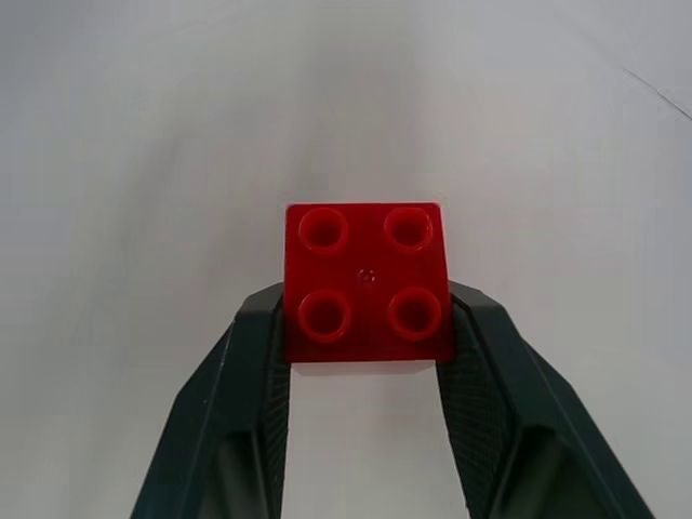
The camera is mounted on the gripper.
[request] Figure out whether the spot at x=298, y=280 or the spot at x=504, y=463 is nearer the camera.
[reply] The spot at x=504, y=463 is closest.
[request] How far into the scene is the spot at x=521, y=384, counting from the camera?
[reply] The depth is 0.061 m.
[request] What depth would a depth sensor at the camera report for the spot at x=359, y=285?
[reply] It's roughly 0.081 m from the lens.
